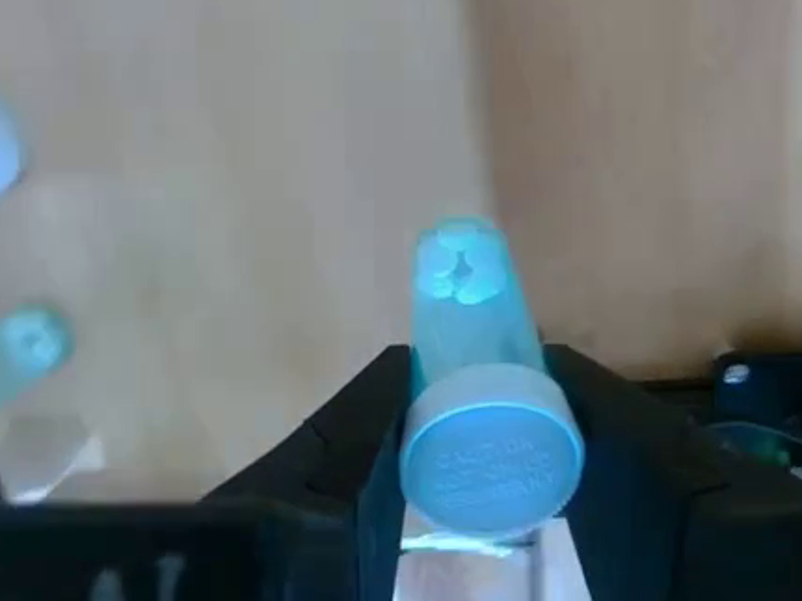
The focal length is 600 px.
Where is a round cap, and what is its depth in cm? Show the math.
Pixel: (494, 441)
Opposite edges: (492, 365), (492, 536)
Size in pixels = 536 - 365 = 171 px
True size: about 2.3 cm
Distance from the camera = focal length * true size / size in pixels = 600 * 2.3 / 171 = 8.1 cm
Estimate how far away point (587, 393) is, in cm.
8.5
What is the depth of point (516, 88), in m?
0.288
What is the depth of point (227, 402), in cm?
20.1
